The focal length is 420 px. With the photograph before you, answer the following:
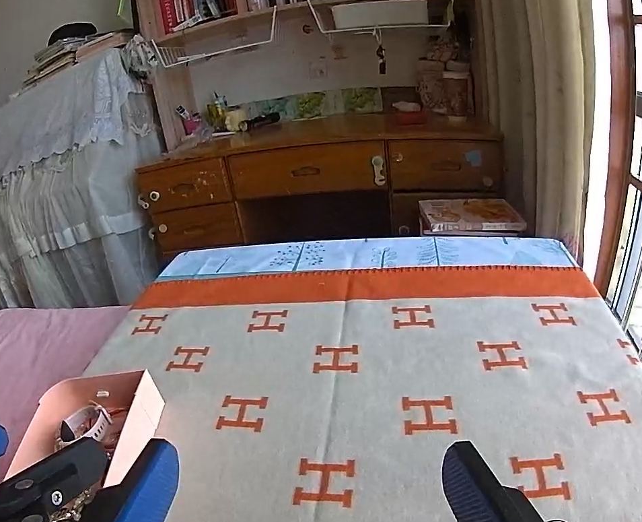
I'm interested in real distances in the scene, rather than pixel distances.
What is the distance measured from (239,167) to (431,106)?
0.745 meters

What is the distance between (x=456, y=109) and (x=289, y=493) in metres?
1.322

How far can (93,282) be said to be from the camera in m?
1.474

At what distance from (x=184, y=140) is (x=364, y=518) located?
1.609 metres

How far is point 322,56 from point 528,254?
1.338 meters

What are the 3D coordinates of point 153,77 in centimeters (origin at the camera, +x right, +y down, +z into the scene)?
(-63.3, -74.3, 140.8)

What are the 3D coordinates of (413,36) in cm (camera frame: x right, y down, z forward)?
(36.5, -92.1, 145.9)

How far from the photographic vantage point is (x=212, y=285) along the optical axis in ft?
1.996

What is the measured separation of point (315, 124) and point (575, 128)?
0.982m

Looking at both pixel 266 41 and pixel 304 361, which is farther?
pixel 266 41

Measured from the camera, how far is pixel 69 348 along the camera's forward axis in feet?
2.423

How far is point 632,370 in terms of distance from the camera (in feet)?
1.112

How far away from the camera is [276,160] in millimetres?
1259

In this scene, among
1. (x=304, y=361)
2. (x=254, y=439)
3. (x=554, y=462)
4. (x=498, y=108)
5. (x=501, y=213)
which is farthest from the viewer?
(x=498, y=108)

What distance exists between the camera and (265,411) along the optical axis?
36.9 centimetres

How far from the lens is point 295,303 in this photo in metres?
0.528

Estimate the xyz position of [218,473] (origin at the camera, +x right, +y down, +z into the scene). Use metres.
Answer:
(-0.088, 0.177, 0.307)

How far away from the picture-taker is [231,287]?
0.592 m

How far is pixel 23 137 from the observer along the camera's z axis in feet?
4.580

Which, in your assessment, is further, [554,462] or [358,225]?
[358,225]

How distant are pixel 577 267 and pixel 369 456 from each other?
43.8 centimetres

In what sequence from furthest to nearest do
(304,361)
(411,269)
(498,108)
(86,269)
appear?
(86,269), (498,108), (411,269), (304,361)

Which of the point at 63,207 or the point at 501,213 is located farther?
the point at 63,207
